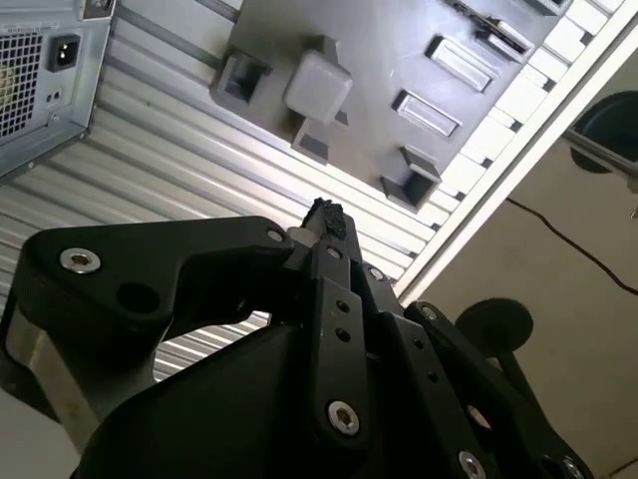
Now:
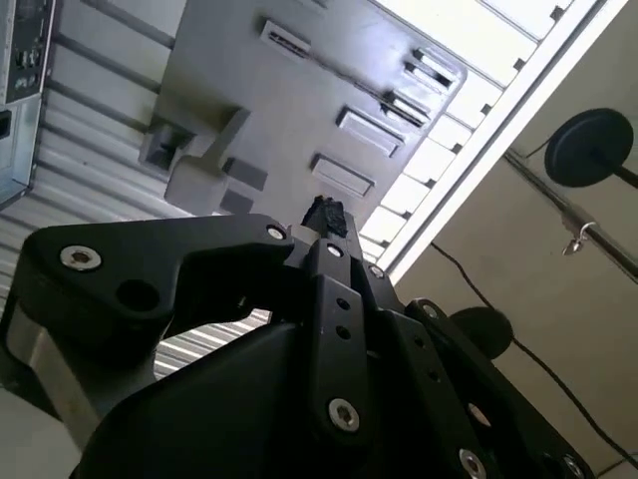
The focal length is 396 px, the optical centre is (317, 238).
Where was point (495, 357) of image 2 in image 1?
[516, 349]
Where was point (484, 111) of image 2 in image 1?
[585, 41]
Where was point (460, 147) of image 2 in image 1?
[553, 84]
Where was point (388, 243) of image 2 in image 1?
[464, 196]
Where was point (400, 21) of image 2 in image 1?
out of view
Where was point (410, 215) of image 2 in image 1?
[490, 162]
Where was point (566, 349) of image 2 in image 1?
[585, 341]
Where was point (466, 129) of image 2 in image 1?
[562, 63]
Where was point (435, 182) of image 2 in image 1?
[521, 125]
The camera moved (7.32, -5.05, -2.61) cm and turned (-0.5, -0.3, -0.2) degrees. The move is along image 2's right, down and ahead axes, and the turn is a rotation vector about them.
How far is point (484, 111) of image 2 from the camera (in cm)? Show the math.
In image 1: (585, 41)
Lens distortion: small
Corrected for the turn = (585, 41) rotated by (0.5, 0.3, 0.2) degrees = (590, 37)
Disparity in x = 590 - 484 = 106 px
Pixels from centre = 590 - 317 = 273 px
Depth = (focal length · move right - pixels from centre · move ahead) / disparity = (396 · 7.32 - 273 · (-2.61)) / 106 = (2898.72 - (-712.53)) / 106 = 3611.25 / 106 = 34.1 cm
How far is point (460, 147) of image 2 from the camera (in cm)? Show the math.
In image 1: (553, 84)
Lens distortion: small
Corrected for the turn = (553, 84) rotated by (0.5, 0.3, 0.2) degrees = (557, 80)
Disparity in x = 557 - 460 = 97 px
Pixels from centre = 557 - 317 = 240 px
Depth = (focal length · move right - pixels from centre · move ahead) / disparity = (396 · 7.32 - 240 · (-2.61)) / 97 = (2898.72 - (-626.4)) / 97 = 3525.12 / 97 = 36.3 cm
